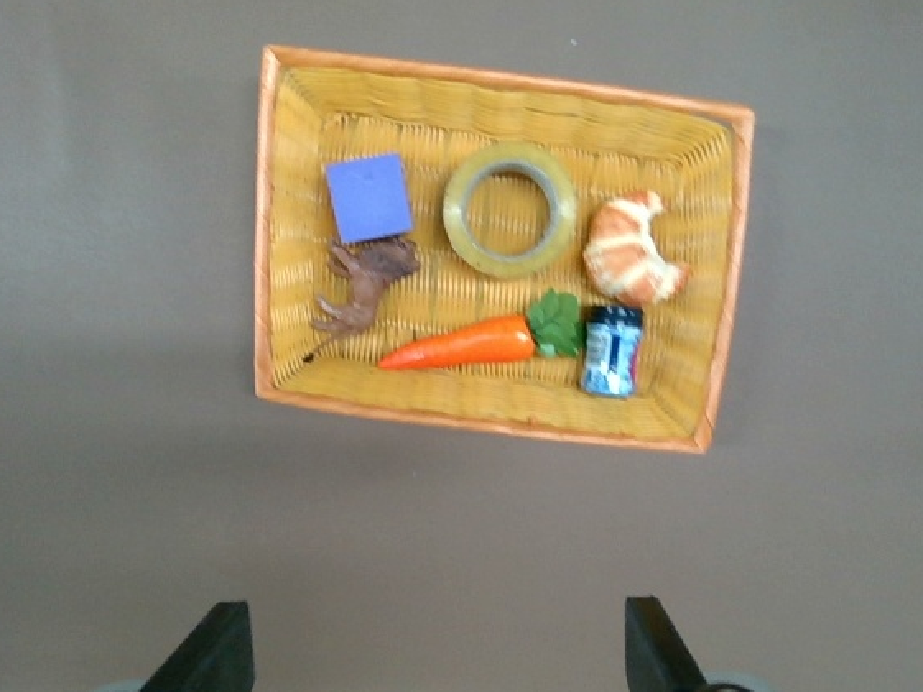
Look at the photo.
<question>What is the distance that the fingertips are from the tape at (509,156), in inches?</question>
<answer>Around 17.2 inches, I'd say.</answer>
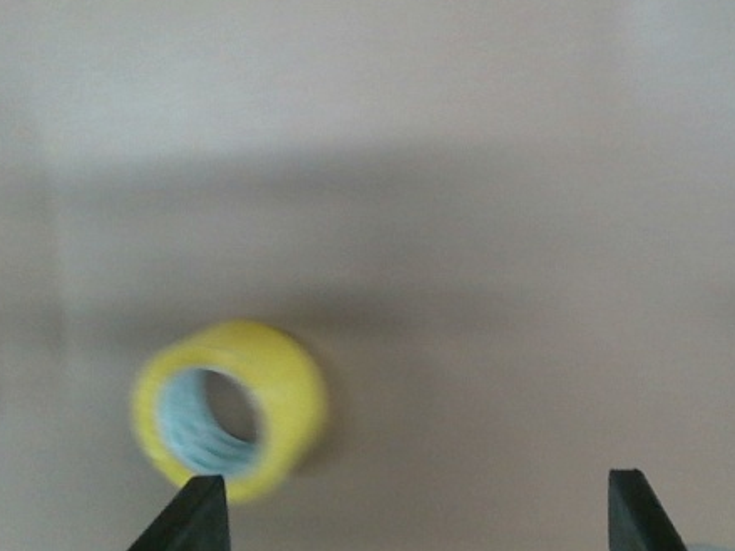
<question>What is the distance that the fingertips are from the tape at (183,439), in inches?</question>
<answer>Around 11.4 inches, I'd say.</answer>
